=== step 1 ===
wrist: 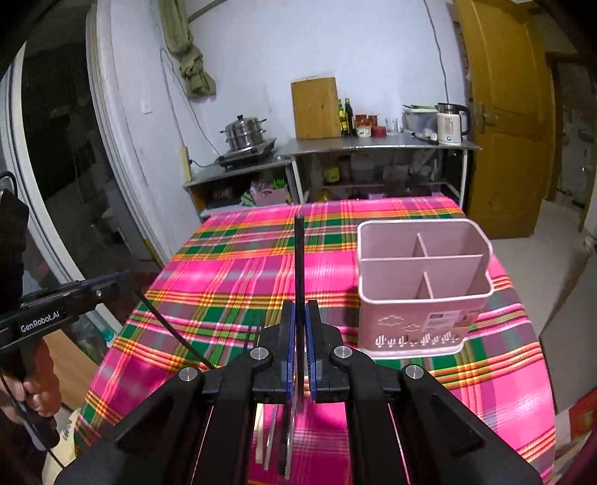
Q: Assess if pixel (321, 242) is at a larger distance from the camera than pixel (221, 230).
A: Nope
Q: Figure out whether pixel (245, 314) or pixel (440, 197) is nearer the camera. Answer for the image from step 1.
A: Pixel (245, 314)
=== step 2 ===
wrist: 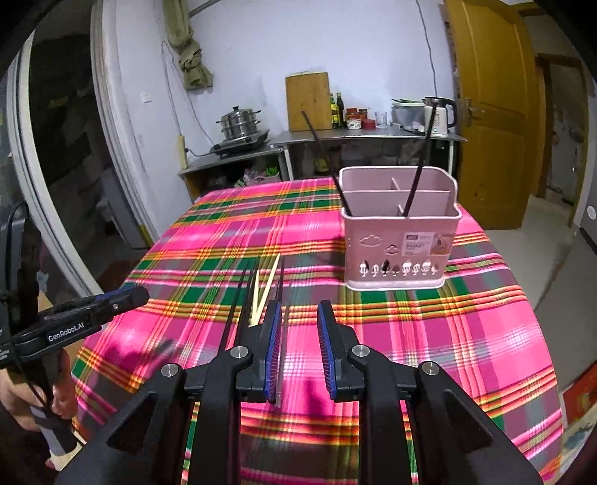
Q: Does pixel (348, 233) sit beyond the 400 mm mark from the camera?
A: Nope
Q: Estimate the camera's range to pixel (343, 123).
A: 1427 mm
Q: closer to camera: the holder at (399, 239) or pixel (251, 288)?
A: The holder at (399, 239)
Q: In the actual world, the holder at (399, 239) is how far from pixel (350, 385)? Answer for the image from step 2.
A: 217 mm
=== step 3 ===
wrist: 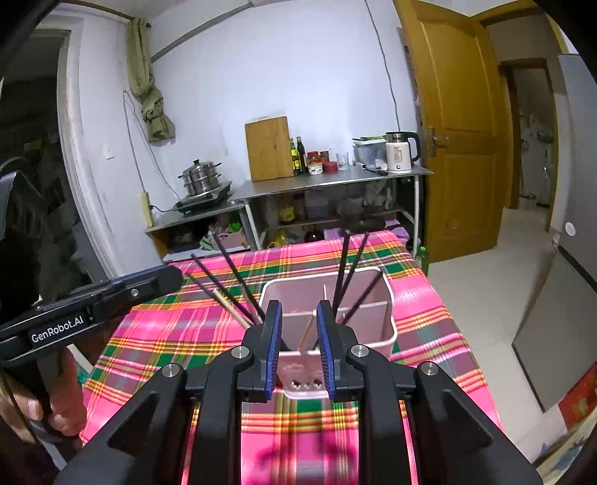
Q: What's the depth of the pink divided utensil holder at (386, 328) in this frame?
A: 247 mm
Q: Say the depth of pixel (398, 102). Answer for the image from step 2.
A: 1138 mm
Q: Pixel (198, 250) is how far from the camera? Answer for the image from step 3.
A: 1455 mm
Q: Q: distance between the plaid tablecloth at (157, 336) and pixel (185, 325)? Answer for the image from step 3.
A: 74 mm
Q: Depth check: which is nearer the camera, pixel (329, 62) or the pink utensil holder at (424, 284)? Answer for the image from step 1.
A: The pink utensil holder at (424, 284)
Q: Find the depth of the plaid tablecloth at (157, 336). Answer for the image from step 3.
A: 413 mm
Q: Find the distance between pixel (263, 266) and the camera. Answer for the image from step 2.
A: 378 mm
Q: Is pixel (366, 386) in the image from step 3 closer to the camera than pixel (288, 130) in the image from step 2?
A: Yep
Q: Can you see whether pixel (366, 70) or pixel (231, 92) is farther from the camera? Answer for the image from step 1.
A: Pixel (231, 92)
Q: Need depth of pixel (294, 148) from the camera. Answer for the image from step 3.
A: 1499 mm
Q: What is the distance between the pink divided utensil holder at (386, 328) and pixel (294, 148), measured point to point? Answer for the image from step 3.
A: 1497 mm
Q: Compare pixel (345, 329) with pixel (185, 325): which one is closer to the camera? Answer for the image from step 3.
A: Pixel (345, 329)
